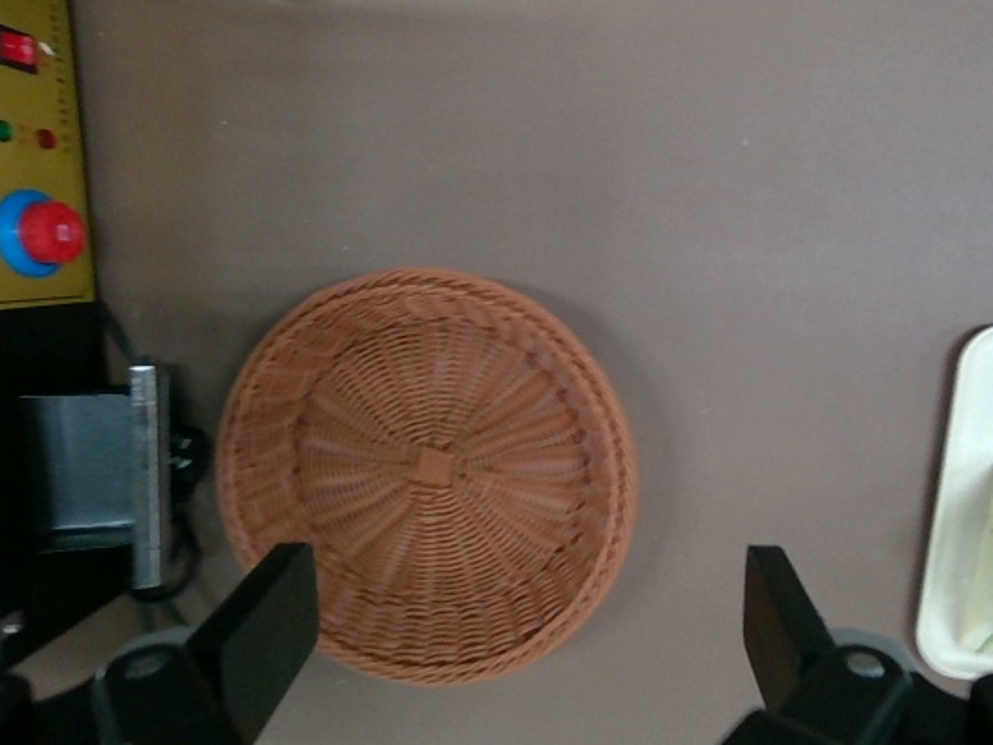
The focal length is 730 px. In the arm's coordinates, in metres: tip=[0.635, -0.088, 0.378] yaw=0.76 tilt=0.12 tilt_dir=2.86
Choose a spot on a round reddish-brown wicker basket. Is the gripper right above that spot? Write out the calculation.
Round reddish-brown wicker basket: at (427, 460)
Going straight down, the gripper lands at: (599, 368)
Offset right in the picture: about -0.130 m
Offset up in the picture: about -0.073 m
Picture right, in the arm's axes = (cos(yaw), sin(yaw)) = (cos(0.76), sin(0.76)) = (0.725, 0.689)
Picture up, in the arm's axes = (-sin(yaw), cos(yaw)) = (-0.689, 0.725)
Move = offset right * picture right + offset up * picture up = -0.130 * (0.725, 0.689) + (-0.073) * (-0.689, 0.725) = (-0.044, -0.142) m
Target = tip + move = (0.635, -0.088) + (-0.044, -0.142) = (0.591, -0.230) m
Length of the move = sqrt((-0.044)^2 + (-0.142)^2) = 0.149 m
Lined up (within 0.02 m)? 0.149 >= 0.02, so no
